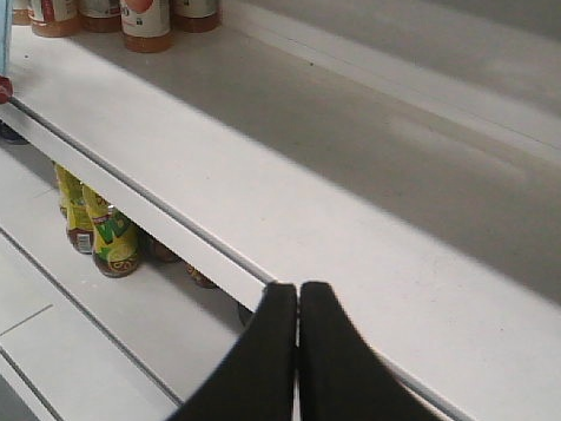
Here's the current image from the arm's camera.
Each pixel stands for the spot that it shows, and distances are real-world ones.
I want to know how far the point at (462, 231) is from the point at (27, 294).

0.886 m

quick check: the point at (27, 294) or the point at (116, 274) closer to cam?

The point at (116, 274)

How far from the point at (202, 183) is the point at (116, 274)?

0.362 m

